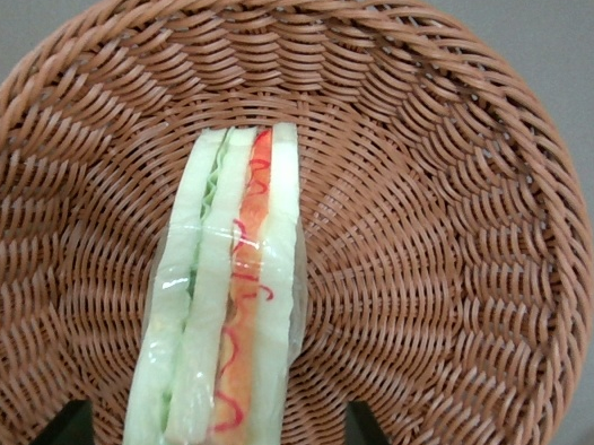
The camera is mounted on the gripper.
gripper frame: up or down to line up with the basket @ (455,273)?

Up

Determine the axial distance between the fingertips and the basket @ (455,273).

2.9 inches

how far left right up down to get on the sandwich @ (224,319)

Right by 0.1 inches, up by 1.5 inches

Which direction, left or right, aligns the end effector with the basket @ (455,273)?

Right

